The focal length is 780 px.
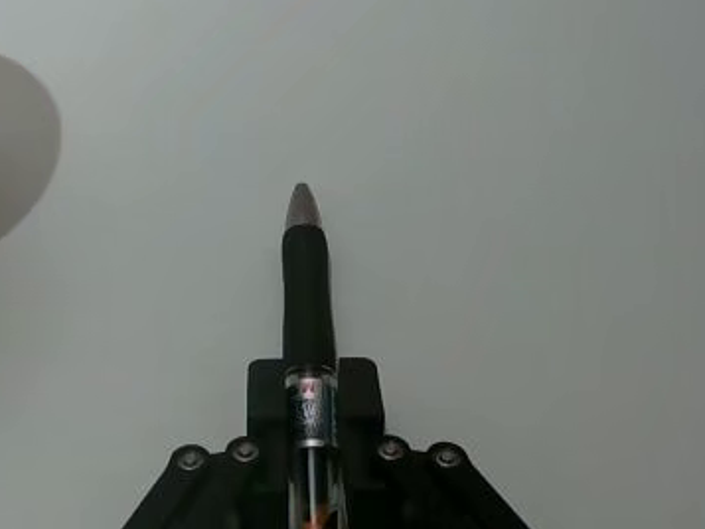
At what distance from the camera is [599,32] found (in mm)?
265

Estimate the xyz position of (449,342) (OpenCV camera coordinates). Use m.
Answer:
(0.023, 0.019, 0.196)

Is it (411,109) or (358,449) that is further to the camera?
(411,109)

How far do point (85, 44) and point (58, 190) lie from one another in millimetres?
61

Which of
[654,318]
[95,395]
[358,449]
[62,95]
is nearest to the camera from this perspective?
[358,449]

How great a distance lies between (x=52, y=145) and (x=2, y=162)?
1.5cm

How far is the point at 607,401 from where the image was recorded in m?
0.193

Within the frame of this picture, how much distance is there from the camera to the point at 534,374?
0.637ft

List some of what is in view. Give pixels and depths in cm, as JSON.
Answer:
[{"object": "slim black pen", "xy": [309, 281], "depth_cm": 18.7}]

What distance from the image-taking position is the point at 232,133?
225 millimetres

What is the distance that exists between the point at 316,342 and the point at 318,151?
0.237 feet

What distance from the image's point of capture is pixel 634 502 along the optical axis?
0.180m

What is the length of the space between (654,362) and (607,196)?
0.051 m

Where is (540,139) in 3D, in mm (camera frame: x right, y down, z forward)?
(55, -38, 236)

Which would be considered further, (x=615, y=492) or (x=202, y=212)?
(x=202, y=212)

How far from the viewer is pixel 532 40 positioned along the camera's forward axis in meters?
0.260

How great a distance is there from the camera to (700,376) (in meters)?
0.199

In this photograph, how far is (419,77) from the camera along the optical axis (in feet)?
0.805
